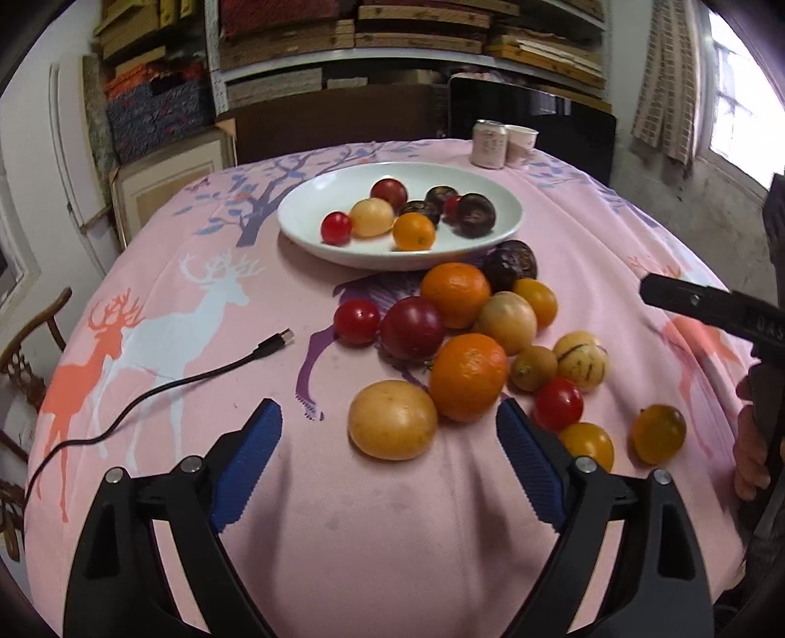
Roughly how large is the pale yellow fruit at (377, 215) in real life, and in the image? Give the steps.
True size ≈ 4.1 cm
Edge pixels: (351, 221), (394, 212)
Size in pixels = √((394 − 351)² + (221 − 212)²) = 44 px
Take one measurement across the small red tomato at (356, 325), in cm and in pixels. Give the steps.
True size ≈ 2.9 cm
Edge pixels: (356, 299), (356, 345)
Size in pixels = 345 − 299 = 46 px
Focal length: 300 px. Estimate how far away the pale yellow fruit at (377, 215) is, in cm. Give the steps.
Depth = focal length × true size ÷ size in pixels = 300 × 4.1 ÷ 44 = 28.0 cm
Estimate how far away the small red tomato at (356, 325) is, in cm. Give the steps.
Depth = focal length × true size ÷ size in pixels = 300 × 2.9 ÷ 46 = 18.9 cm
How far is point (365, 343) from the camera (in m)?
0.20
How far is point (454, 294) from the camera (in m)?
0.18
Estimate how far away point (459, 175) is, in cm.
35.9
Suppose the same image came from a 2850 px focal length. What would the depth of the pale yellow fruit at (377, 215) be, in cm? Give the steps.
Depth = focal length × true size ÷ size in pixels = 2850 × 4.1 ÷ 44 = 265.6 cm
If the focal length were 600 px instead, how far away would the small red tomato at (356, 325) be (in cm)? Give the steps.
Depth = focal length × true size ÷ size in pixels = 600 × 2.9 ÷ 46 = 37.8 cm
